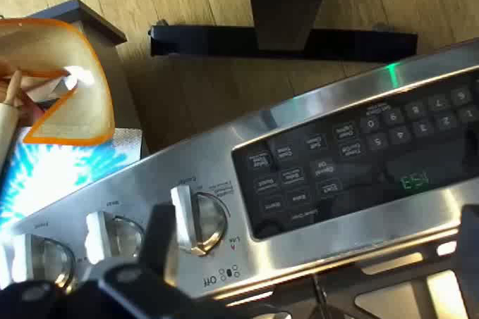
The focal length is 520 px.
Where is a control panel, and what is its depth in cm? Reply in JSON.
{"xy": [425, 145], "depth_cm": 42.6}
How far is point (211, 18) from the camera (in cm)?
137.5
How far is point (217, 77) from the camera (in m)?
1.348
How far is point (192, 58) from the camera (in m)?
1.342
